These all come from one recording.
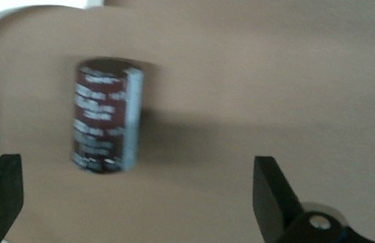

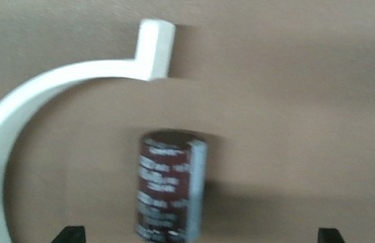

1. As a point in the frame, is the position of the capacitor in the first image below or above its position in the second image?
above
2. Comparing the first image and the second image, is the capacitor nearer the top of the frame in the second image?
no
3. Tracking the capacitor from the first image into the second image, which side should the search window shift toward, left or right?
right
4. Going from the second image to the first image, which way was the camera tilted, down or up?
down
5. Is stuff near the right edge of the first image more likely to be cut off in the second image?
yes
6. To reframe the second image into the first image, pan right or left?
right
